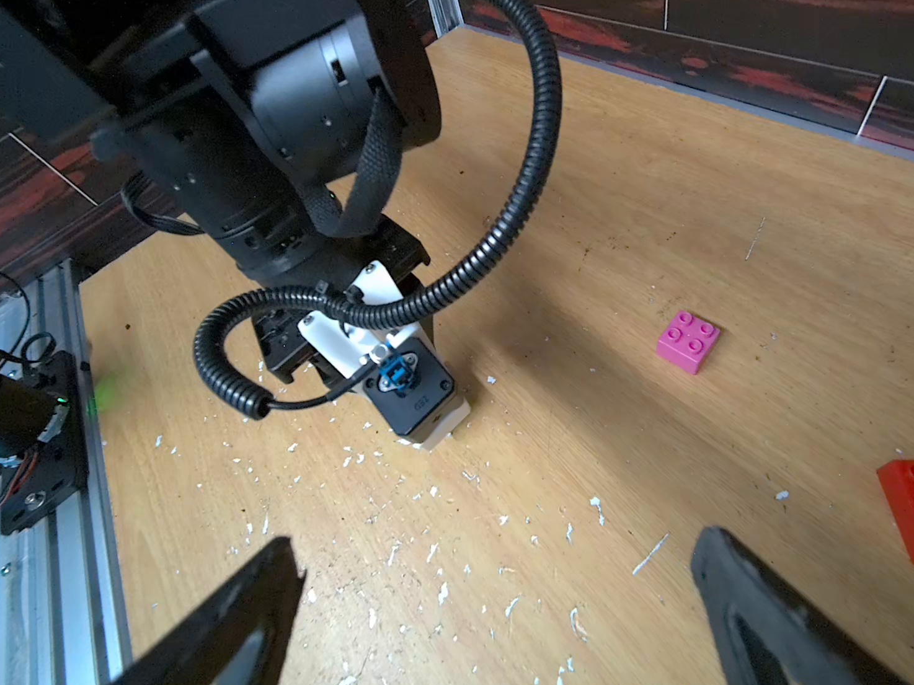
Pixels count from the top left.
Query: Suppose the picture were reflected as in a mirror. Where would the gripper sit relative to the pink studded plastic brick located at (690, 335), left or right?
Result: Right
Query: If you faced the camera, which of your ears, right or left, would be farther from the pink studded plastic brick located at (690, 335)?
Result: Right
